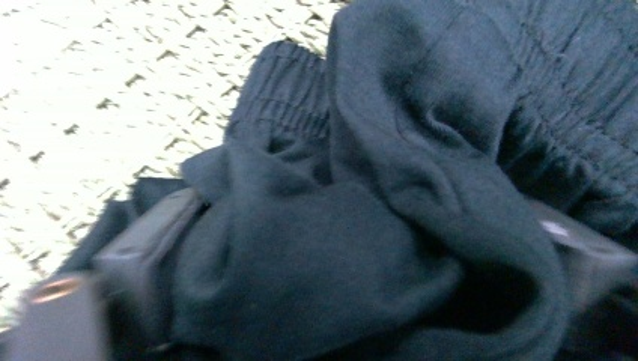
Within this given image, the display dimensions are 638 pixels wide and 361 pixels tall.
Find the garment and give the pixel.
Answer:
(360, 226)

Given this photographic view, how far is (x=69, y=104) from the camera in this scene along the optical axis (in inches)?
4.31

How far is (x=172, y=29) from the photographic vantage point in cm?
11.7

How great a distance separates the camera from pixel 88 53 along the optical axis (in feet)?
0.369

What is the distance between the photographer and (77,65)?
11.1 centimetres

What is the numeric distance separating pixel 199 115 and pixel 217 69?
0.058 feet

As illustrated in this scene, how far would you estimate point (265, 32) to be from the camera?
0.386 ft

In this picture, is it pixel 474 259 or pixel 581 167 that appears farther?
pixel 581 167

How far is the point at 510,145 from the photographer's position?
0.311 feet

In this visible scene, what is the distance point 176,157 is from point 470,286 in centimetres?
9.0

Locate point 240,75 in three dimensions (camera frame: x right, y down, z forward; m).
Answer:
(-0.025, -0.033, 0.102)

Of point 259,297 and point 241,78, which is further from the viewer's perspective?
point 241,78

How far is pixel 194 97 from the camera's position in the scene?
0.114 meters

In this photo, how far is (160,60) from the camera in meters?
0.115

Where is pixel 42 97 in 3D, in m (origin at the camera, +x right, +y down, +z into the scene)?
(-0.093, -0.028, 0.109)

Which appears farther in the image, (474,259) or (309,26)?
(309,26)

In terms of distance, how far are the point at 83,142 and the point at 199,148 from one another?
0.140 ft

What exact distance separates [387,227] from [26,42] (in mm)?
134
